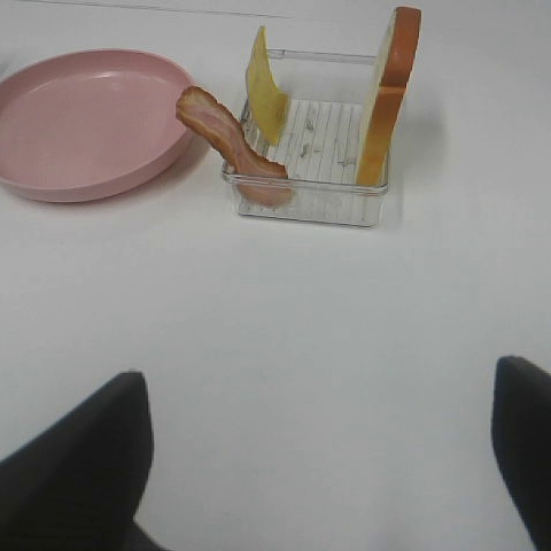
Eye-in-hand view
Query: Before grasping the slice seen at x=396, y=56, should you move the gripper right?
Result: yes
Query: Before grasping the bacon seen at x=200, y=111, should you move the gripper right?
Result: no
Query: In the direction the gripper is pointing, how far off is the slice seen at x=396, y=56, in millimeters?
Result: 348
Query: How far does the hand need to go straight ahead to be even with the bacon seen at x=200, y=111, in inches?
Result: 14.1
